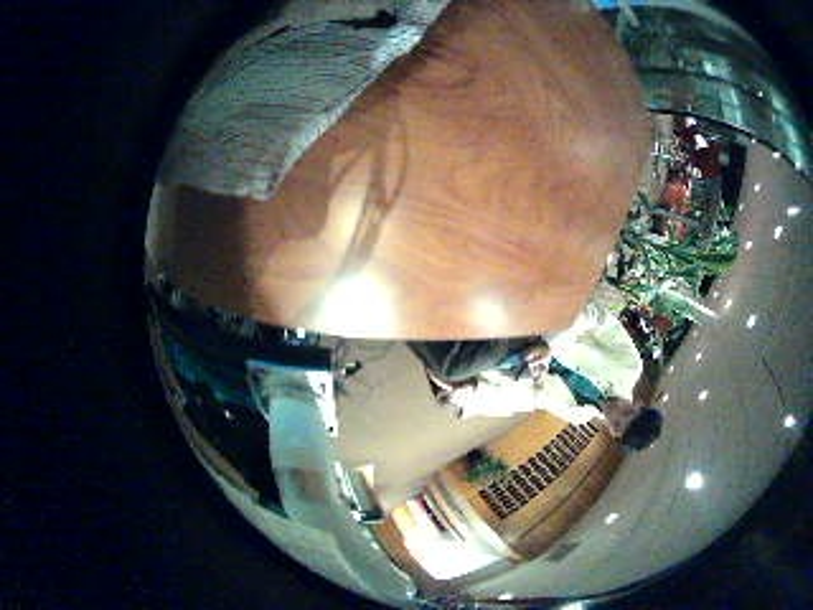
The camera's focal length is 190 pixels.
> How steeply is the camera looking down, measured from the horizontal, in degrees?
54 degrees.
